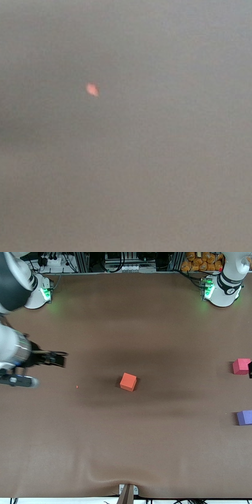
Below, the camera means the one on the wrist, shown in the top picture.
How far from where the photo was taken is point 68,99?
0.51 metres

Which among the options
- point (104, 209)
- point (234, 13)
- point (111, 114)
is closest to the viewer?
point (234, 13)

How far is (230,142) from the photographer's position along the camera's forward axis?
1.708 ft

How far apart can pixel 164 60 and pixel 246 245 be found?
0.24m

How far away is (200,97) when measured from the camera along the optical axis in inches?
19.81

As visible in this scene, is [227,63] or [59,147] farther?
[59,147]

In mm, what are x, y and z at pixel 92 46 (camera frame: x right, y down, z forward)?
(-36, -83, 487)

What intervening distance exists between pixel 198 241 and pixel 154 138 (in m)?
0.14

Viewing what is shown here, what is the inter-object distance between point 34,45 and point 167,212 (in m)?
0.24

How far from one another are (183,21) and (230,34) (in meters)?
0.05

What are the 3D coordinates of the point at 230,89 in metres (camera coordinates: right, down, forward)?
(0.106, -0.037, 0.500)

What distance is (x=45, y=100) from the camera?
509mm

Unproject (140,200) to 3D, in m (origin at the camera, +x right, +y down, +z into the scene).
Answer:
(0.015, 0.086, 0.549)

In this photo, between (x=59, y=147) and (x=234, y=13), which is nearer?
(x=234, y=13)

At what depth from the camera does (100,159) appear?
533mm

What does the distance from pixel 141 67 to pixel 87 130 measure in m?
0.09

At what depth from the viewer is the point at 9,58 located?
0.49 metres

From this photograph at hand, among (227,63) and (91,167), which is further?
(91,167)

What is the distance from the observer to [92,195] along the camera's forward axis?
54.9 cm

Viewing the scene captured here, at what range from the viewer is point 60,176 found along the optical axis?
542mm

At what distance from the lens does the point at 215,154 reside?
52.6 cm

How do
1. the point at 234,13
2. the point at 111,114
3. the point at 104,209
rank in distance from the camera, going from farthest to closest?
1. the point at 104,209
2. the point at 111,114
3. the point at 234,13

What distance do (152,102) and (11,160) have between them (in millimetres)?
177
